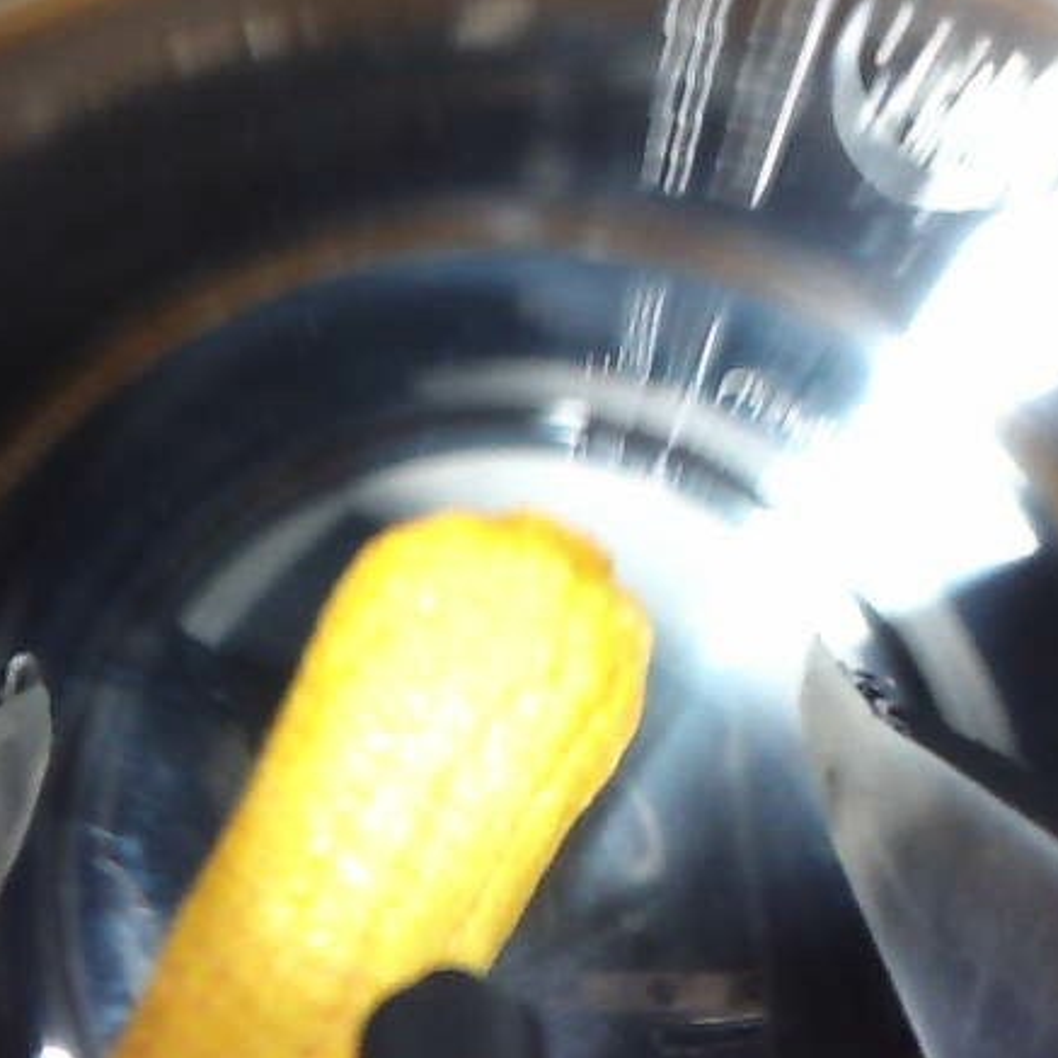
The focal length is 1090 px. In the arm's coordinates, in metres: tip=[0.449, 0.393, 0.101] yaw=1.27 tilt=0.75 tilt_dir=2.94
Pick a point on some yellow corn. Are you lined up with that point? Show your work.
Yellow corn: at (437, 749)
Spot straight below the gripper: (432, 688)
Error right in the picture ≈ 0.001 m
Error up in the picture ≈ -0.009 m
Picture right, in the arm's axes = (cos(yaw), sin(yaw)) = (cos(1.27), sin(1.27)) = (0.296, 0.955)
Picture up, in the arm's axes = (-sin(yaw), cos(yaw)) = (-0.955, 0.296)
Move = error right × picture right + error up × picture up = 0.001 × (0.296, 0.955) + (-0.009) × (-0.955, 0.296) = (0.009, -0.002) m
New position = tip + move = (0.449, 0.393) + (0.009, -0.002) = (0.458, 0.391) m
Distance to move = √(0.009² + (-0.002)²) = 0.009 m
Lined up (within 0.02 m)? 0.009 < 0.02, so yes
